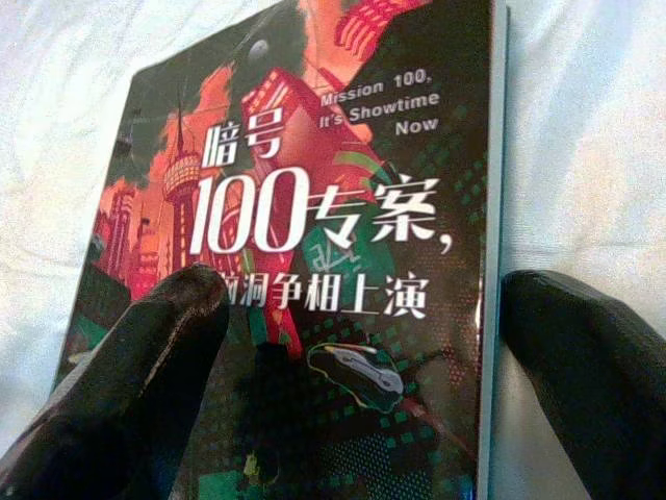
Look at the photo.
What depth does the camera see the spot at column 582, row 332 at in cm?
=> Around 7.2 cm.
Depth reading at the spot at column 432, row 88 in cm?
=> Around 9.8 cm.
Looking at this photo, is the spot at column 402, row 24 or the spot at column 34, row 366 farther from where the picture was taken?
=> The spot at column 34, row 366.
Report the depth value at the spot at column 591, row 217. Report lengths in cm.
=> Around 9.6 cm.
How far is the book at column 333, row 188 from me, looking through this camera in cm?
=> Around 10.9 cm.
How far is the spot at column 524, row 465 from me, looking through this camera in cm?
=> Around 9.0 cm.
